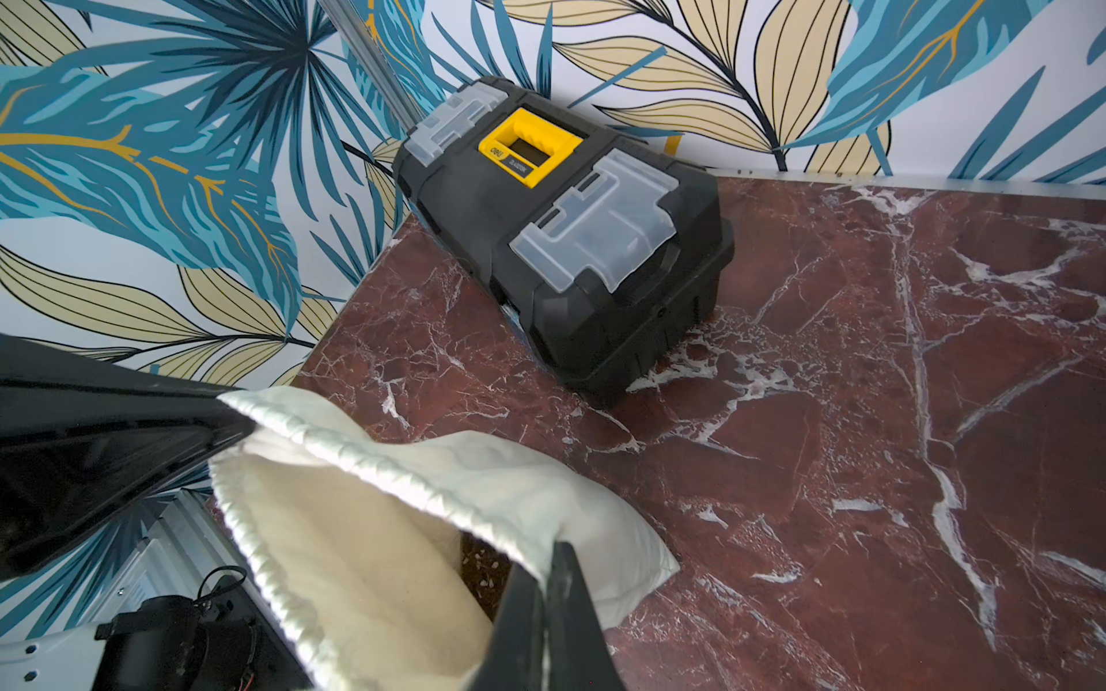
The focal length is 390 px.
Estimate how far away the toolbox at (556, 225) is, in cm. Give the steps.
Real size ≈ 18.5 cm
Edges: (488, 289), (644, 146)
Apparent size = √((644 - 488)² + (289 - 146)²) = 212 px
Distance = focal length × real size / apparent size = 390 × 18.5 / 212 = 34.0 cm
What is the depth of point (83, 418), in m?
0.124
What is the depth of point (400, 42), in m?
0.655
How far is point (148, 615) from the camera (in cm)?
35.7
